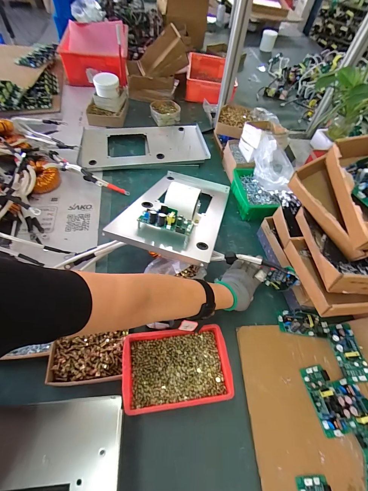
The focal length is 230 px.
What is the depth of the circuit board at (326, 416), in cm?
47.0
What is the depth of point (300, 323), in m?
0.540
